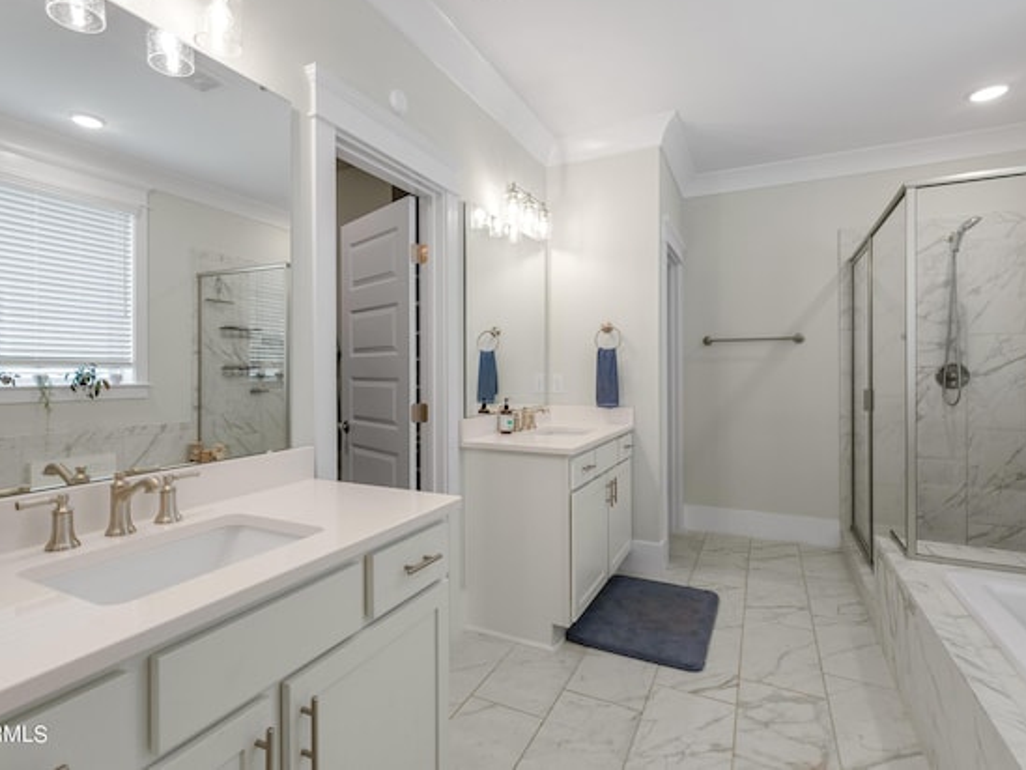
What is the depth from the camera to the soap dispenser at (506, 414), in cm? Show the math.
Opposite edges: (506, 398), (506, 435)
Actual size across the line of sight ~ 18.6 cm
Size in pixels = 435 - 398 = 37 px
Focal length ~ 550 px
Depth = focal length * actual size / size in pixels = 550 * 18.6 / 37 = 276.5 cm
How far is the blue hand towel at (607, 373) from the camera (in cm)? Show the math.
Opposite edges: (607, 347), (607, 407)
Actual size across the line of sight ~ 34.9 cm
Size in pixels = 407 - 347 = 60 px
Depth = focal length * actual size / size in pixels = 550 * 34.9 / 60 = 319.9 cm
